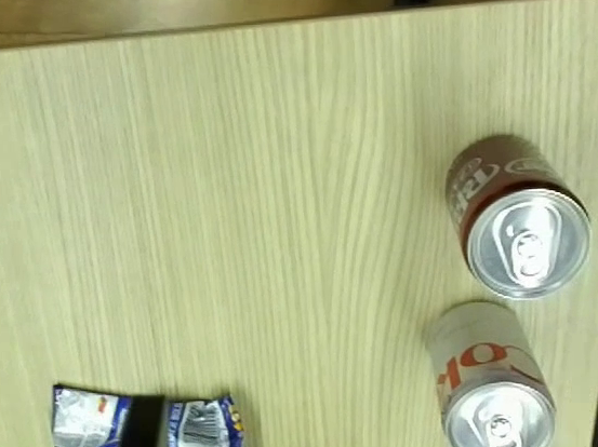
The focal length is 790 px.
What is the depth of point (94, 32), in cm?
116.5
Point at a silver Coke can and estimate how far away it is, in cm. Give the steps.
Position in the image: (492, 387)
Endpoints: (439, 405), (538, 367)
Span in pixels = √((538 - 439)² + (405 - 367)²) = 106 px
Actual span ≈ 5.4 cm
Distance = focal length · actual span / span in pixels = 790 · 5.4 / 106 = 40.2 cm
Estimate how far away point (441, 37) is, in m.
0.42
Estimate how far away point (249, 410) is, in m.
0.54
